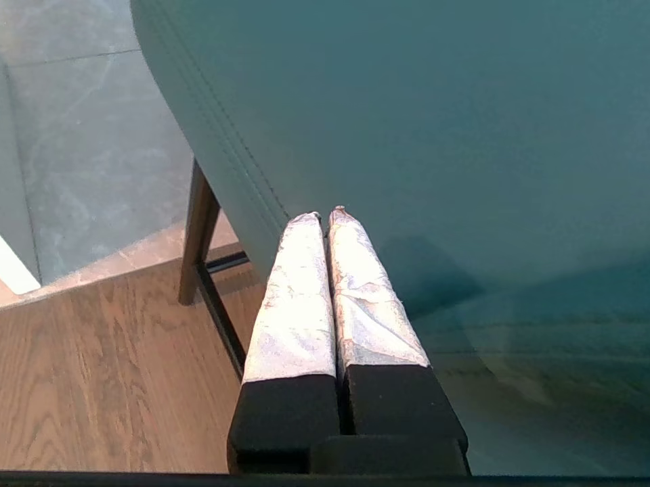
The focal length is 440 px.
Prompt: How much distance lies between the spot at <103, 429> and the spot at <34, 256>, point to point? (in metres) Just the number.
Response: 0.336

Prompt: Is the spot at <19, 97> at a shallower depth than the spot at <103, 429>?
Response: no

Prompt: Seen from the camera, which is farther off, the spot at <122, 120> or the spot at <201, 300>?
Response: spot at <122, 120>

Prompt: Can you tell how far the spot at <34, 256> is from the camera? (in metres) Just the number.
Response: 0.749

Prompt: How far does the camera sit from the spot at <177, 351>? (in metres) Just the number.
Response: 0.744

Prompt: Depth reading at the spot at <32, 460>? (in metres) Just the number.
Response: 0.609

